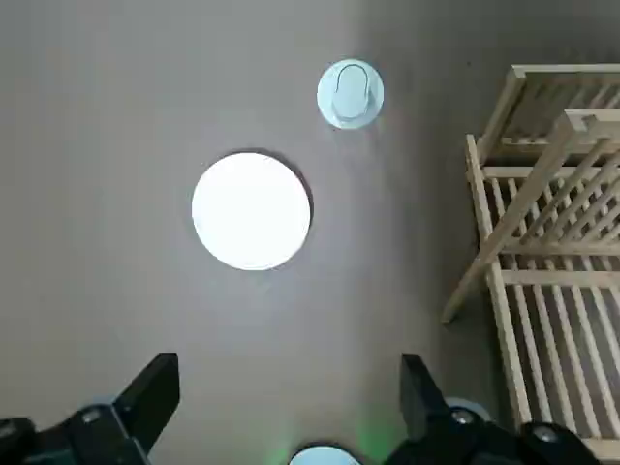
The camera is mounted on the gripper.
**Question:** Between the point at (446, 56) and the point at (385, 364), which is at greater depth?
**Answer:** the point at (385, 364)

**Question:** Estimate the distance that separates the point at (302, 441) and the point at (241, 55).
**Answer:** 0.675 metres

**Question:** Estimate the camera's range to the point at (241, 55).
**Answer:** 0.545 metres

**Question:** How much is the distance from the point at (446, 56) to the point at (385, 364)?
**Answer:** 0.500 metres

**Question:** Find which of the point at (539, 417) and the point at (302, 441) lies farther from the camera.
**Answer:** the point at (302, 441)

